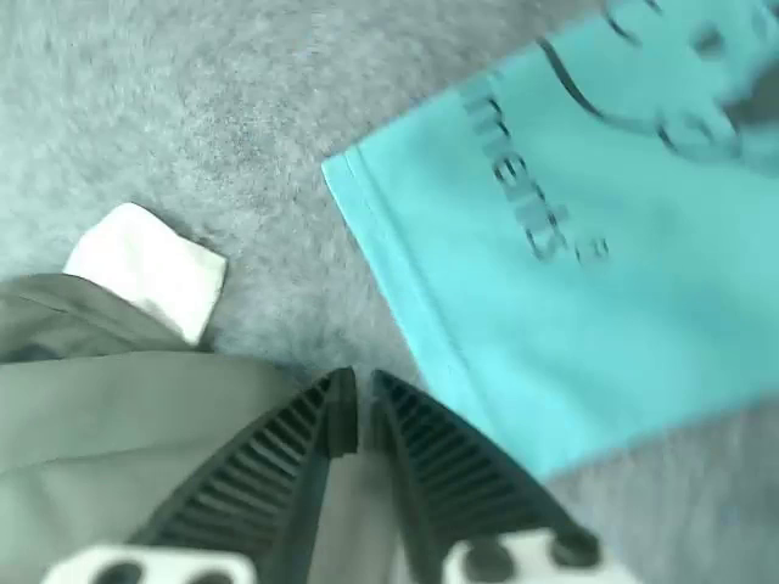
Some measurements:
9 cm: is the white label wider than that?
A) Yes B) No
B
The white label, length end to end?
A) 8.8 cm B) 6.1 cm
B
